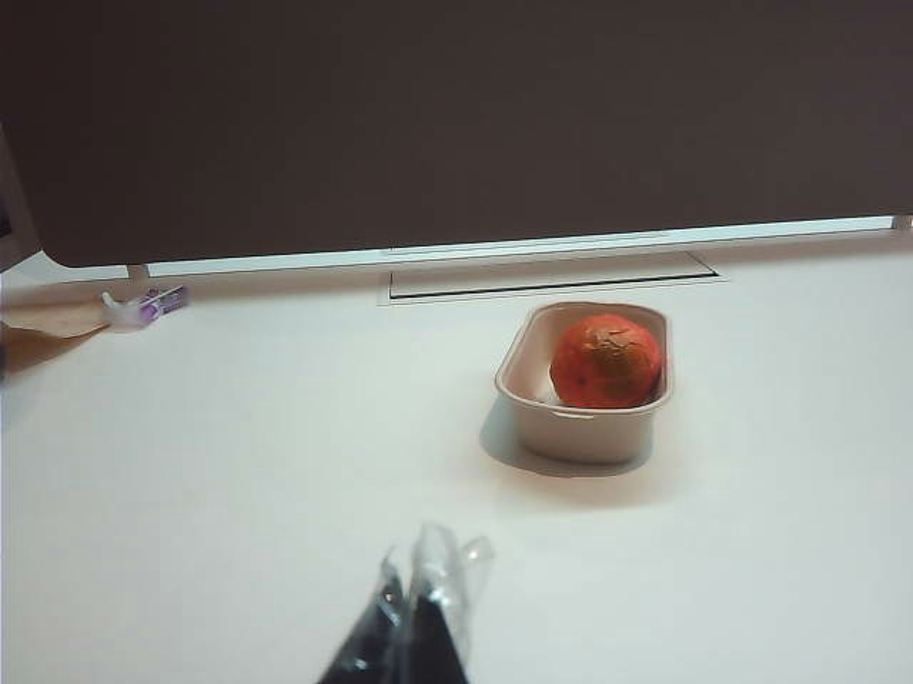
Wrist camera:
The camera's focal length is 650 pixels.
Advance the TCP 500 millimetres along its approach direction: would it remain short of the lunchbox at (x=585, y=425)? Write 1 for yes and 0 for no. 0
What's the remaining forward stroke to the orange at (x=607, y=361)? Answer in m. 0.298
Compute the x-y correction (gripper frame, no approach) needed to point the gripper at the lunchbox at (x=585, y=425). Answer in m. right 0.076, then down 0.149
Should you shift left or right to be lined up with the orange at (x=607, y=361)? right
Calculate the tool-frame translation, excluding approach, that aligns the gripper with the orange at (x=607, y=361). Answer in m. right 0.096, then down 0.134
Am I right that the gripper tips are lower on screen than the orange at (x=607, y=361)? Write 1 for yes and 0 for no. 1
